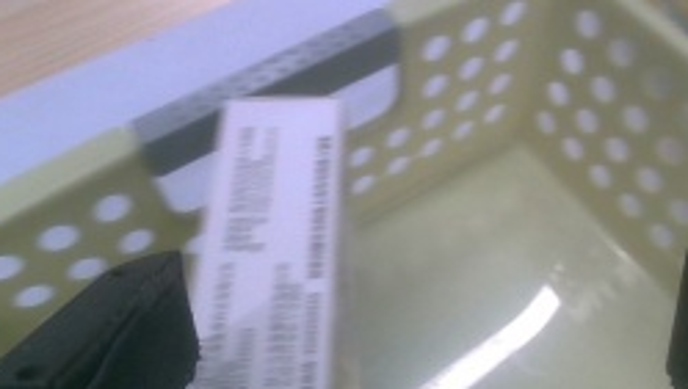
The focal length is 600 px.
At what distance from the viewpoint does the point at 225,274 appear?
0.12 metres

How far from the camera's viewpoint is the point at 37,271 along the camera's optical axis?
159mm

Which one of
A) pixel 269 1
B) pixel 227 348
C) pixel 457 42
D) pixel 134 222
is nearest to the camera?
pixel 227 348

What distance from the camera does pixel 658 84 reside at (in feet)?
0.58

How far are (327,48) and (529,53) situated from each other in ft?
0.26

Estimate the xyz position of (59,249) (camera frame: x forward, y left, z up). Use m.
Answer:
(0.158, 0.074, -0.015)

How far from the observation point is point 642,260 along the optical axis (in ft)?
0.69

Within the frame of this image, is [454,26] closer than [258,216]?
No

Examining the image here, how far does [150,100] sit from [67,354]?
8.73 inches

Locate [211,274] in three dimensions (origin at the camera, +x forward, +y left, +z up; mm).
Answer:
(121, 27, -16)

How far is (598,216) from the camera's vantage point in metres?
0.22

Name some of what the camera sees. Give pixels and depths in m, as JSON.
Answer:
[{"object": "white box", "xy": [263, 326], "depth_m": 0.113}, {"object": "yellow basket", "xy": [617, 131], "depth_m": 0.198}]

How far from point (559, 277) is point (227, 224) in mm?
137

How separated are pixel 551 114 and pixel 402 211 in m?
0.07

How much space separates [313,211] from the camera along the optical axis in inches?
5.02

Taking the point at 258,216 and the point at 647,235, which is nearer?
the point at 258,216

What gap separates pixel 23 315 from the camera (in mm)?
164

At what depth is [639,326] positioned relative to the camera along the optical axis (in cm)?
20.2
